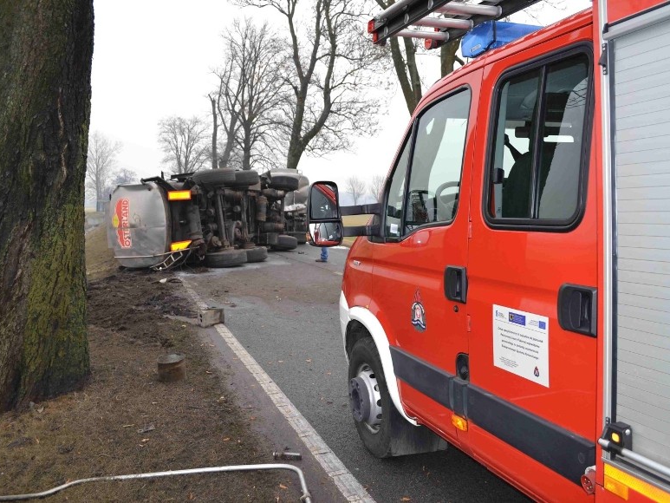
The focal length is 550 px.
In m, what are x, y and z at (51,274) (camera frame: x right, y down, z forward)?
(-2.14, 0.17, 4.16)

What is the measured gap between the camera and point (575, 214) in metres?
1.93

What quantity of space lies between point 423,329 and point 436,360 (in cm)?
18

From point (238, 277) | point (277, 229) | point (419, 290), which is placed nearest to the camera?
point (419, 290)

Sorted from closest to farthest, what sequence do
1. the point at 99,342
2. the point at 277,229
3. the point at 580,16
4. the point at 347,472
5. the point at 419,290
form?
the point at 580,16, the point at 419,290, the point at 347,472, the point at 99,342, the point at 277,229

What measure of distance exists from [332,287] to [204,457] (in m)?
7.58

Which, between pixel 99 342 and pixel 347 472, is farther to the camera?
pixel 99 342

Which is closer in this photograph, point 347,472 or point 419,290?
point 419,290

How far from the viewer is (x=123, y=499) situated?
3.10 metres

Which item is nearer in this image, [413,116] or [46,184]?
[413,116]

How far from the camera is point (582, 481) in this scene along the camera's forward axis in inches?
74.1

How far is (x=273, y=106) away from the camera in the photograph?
3981cm

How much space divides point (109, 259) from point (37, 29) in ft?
41.9

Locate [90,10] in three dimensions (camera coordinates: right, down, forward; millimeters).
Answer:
(-1877, -1847, 4224)

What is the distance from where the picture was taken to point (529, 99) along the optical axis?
2.30 meters

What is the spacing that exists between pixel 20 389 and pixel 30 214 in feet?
4.24

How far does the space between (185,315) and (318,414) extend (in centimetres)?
425

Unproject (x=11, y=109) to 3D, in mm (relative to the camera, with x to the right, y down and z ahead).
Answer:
(-2258, -990, 3846)

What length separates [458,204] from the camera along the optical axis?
2.64 metres

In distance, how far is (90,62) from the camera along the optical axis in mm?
4275

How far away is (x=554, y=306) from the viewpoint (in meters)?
1.99

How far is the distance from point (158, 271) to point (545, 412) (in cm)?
1148

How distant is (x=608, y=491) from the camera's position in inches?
68.7
